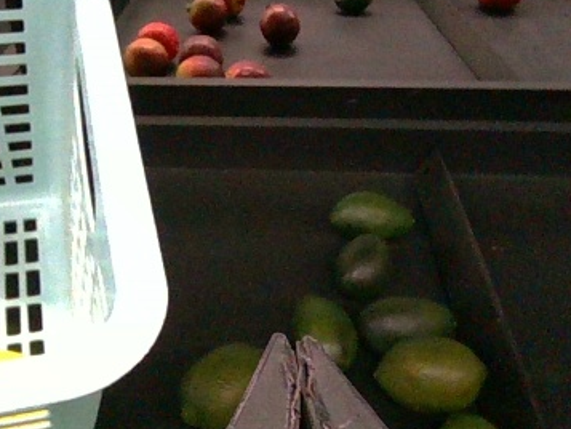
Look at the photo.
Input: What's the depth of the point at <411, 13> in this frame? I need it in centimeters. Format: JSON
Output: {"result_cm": 137.0}
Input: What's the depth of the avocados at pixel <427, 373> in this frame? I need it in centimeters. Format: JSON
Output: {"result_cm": 54.0}
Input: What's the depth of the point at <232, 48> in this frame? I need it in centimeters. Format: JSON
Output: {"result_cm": 118.3}
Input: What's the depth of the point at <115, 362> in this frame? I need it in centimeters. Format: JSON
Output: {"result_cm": 18.9}
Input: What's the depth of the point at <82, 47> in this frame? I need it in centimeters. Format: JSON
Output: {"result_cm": 29.5}
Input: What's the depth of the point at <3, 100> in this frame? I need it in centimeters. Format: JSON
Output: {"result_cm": 39.9}
